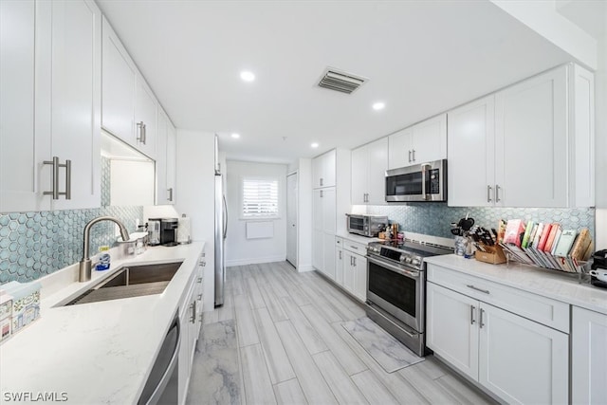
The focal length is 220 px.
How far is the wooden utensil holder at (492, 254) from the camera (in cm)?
186.3
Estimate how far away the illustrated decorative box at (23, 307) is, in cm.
91.9
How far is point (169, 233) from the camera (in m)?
2.604
